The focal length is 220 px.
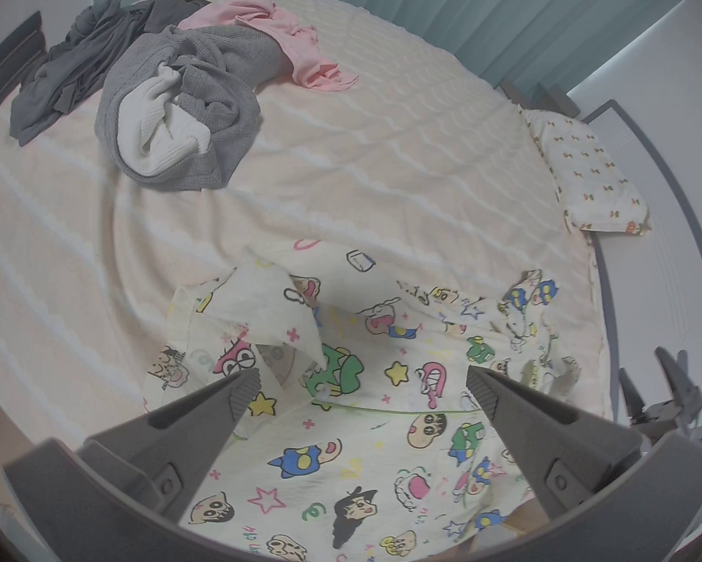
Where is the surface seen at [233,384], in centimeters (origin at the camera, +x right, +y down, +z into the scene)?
(-4.6, 4.1, 7.8)

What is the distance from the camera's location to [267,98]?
9.36 inches

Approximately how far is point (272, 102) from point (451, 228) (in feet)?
0.990

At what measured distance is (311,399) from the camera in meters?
0.169

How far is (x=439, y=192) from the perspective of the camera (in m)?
0.295

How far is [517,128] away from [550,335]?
2.508 feet

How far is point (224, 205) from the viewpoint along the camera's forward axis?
0.191m

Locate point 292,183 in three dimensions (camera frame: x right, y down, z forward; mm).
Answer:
(-63, -102, 220)

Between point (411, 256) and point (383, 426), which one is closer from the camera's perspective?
point (383, 426)

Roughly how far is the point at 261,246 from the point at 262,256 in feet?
0.043

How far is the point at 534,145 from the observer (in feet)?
1.994

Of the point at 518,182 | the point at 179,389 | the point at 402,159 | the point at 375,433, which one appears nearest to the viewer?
the point at 179,389

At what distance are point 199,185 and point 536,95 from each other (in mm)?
1807

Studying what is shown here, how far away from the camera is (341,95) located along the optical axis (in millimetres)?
286

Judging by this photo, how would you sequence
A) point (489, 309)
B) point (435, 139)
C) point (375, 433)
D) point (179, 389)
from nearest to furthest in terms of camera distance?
point (179, 389) < point (375, 433) < point (489, 309) < point (435, 139)

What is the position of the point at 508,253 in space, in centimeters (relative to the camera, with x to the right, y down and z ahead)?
(26.3, -4.2, 32.2)

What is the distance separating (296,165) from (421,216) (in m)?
0.164

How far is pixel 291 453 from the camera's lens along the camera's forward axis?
15.0 centimetres

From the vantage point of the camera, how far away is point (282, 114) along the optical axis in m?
0.239

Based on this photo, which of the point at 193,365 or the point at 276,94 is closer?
the point at 193,365

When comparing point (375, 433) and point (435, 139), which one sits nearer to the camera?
point (375, 433)

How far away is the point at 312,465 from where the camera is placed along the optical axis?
0.153 metres

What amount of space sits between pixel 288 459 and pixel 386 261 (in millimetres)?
203
